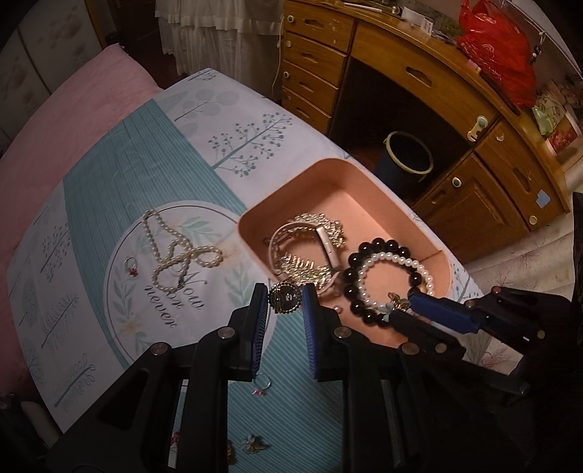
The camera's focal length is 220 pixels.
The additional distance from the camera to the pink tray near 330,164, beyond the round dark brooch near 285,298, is 8.6 centimeters.
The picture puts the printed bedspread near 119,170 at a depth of 25.2 centimeters.
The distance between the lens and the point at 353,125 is 99.9 centimeters.
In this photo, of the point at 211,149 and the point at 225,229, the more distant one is the point at 211,149.
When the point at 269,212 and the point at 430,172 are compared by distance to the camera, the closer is the point at 269,212.
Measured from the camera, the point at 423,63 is 40.3 centimeters away.
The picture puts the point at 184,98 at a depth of 30.7 centimeters.
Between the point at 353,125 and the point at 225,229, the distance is 101.1 centimeters.
